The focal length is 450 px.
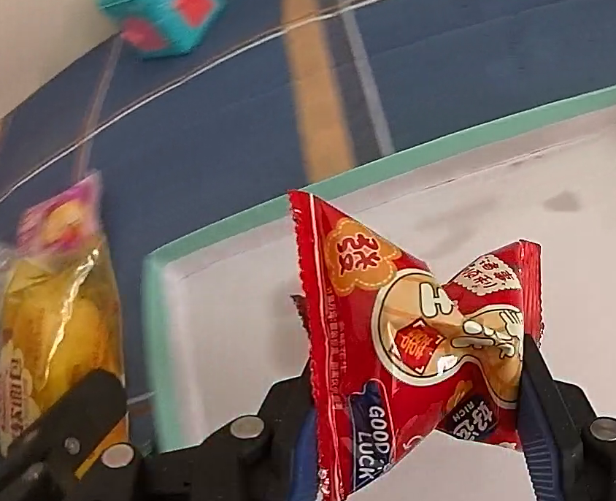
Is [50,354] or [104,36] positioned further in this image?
[104,36]

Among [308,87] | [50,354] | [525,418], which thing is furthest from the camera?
[308,87]

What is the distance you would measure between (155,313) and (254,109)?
0.145 metres

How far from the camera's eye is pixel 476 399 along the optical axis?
3.76 inches

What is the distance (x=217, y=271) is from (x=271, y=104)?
0.113 metres

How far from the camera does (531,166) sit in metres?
0.200

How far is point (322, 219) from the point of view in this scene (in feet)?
0.349

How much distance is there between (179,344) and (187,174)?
0.368 ft

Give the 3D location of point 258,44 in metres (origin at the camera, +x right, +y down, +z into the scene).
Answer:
(-0.044, -0.151, 0.313)

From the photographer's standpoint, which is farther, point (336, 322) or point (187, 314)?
point (187, 314)

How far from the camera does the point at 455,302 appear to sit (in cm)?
10.0

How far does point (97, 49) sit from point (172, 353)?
0.387 m

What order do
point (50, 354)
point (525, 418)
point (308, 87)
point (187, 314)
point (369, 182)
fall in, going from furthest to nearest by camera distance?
point (308, 87) > point (187, 314) > point (369, 182) > point (50, 354) > point (525, 418)

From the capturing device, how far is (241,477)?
0.224 ft

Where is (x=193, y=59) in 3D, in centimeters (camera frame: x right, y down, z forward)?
(-10.2, -15.2, 34.0)

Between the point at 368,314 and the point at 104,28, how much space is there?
490 millimetres

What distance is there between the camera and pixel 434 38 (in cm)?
25.4

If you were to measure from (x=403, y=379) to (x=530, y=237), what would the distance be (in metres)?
0.131

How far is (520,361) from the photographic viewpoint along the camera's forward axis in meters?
0.088

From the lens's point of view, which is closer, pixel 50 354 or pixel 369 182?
pixel 50 354

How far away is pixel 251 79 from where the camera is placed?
0.299 metres

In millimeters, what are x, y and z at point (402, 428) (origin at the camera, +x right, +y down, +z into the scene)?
(19, 39, 91)

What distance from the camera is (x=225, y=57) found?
0.322 meters
